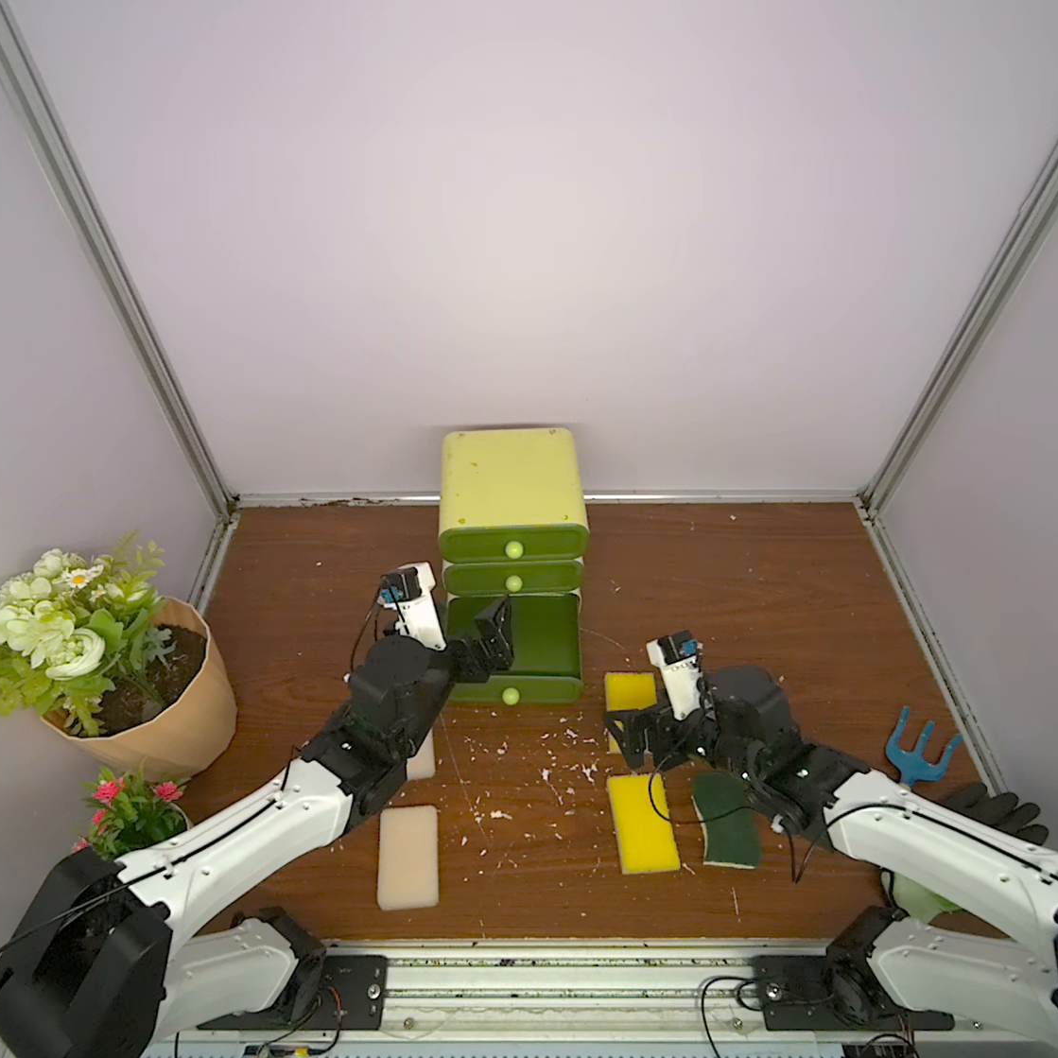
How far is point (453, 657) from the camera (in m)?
0.716
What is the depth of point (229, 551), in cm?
119.3
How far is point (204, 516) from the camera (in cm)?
124.7
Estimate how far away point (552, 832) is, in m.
0.863
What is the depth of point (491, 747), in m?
0.936
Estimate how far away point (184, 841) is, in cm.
48.8
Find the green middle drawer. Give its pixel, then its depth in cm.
(468, 577), 97.0 cm
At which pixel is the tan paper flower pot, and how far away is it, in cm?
(172, 711), 78.0 cm
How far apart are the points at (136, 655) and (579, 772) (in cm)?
56.2
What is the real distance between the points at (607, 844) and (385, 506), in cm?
70.9
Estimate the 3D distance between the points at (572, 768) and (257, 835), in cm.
49.4
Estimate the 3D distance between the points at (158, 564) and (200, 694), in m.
0.158
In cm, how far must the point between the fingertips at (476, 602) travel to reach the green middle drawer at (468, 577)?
16.9
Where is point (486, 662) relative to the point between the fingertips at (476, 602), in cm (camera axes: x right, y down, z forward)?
1.5, 5.9, -7.7
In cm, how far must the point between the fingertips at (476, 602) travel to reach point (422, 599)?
11.5
